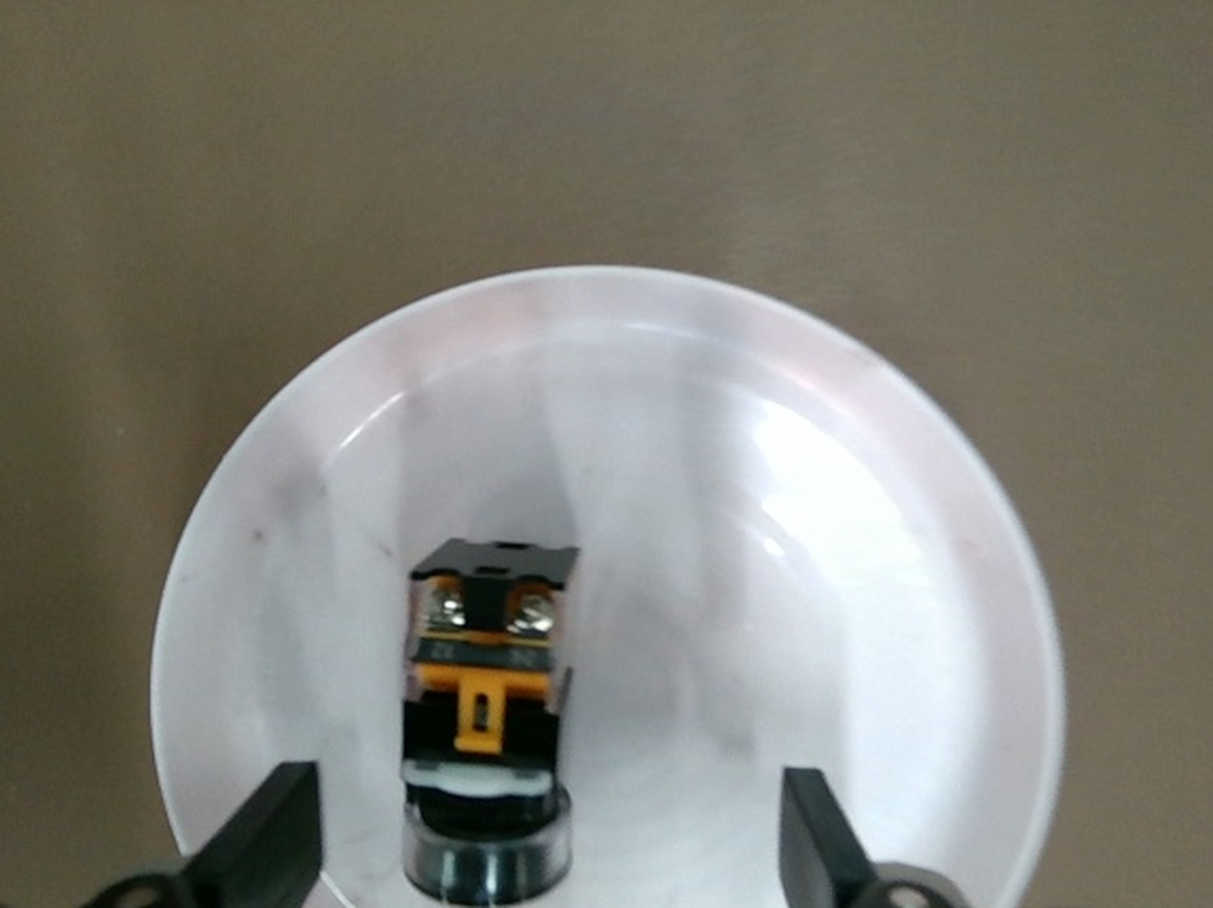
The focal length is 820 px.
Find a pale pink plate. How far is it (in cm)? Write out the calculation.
Pixel: (822, 511)
Opposite edges: (157, 631), (1057, 631)
Size in the image = 1057 - 157 = 900 px
True size ≈ 18.8 cm
Depth = focal length × true size / size in the image = 820 × 18.8 / 900 = 17.1 cm
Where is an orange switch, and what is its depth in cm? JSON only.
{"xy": [487, 691], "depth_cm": 14.8}
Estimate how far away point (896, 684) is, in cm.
18.0
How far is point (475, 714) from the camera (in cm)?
14.8
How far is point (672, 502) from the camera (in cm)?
17.5
